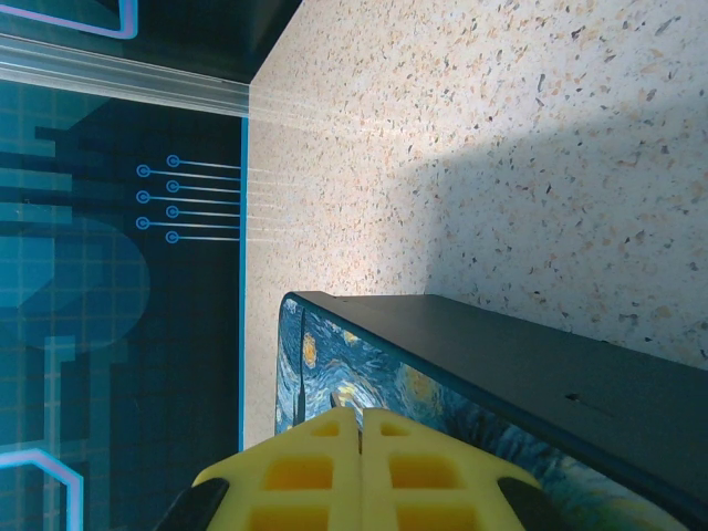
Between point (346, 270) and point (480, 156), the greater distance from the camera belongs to point (346, 270).
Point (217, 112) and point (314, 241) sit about 39 cm from each other.
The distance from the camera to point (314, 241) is 36 cm.
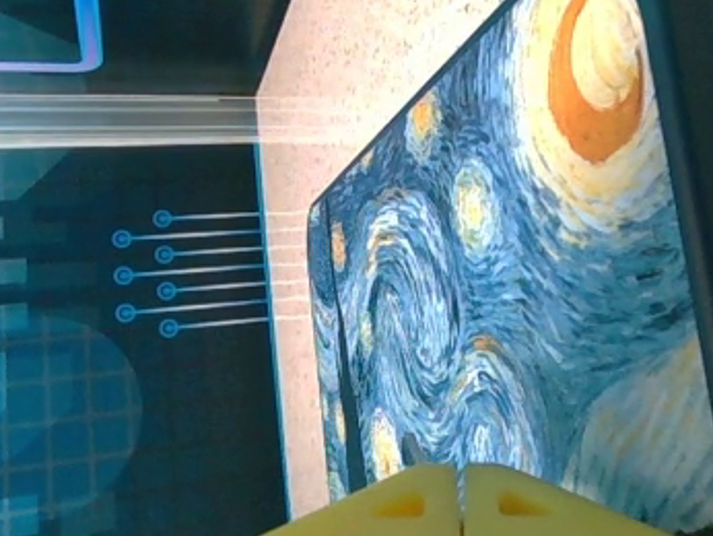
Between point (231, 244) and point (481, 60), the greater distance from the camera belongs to point (231, 244).
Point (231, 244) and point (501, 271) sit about 75 cm from each other.
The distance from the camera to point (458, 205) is 13 cm.
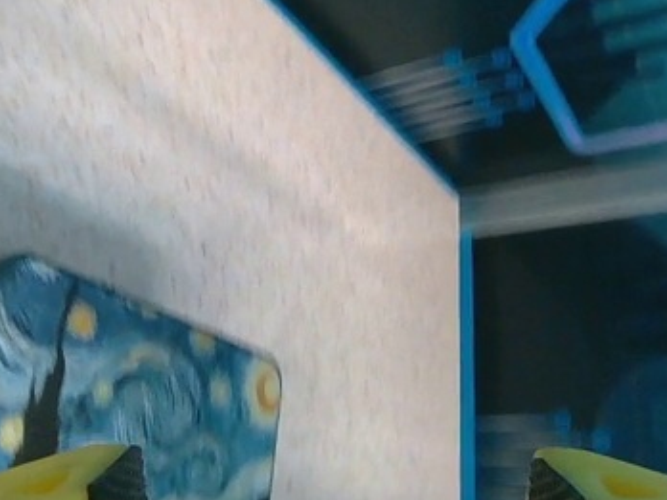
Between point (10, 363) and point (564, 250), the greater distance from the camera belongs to point (564, 250).
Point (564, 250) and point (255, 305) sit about 49 cm from each other.
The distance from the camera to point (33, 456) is 25 cm.
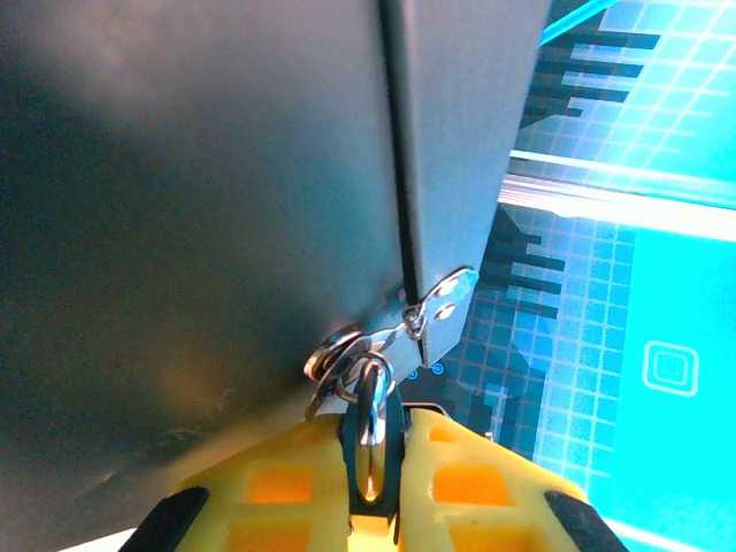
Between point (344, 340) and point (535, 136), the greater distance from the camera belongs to point (535, 136).
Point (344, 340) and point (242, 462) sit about 3 cm from each other.
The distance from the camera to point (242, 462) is 7 cm.
